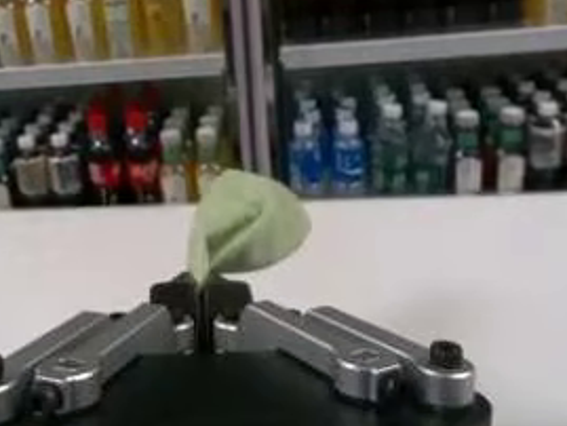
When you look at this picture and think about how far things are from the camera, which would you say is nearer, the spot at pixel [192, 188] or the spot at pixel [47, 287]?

spot at pixel [47, 287]

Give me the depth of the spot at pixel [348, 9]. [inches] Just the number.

48.9

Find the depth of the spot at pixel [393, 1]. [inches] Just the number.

48.6

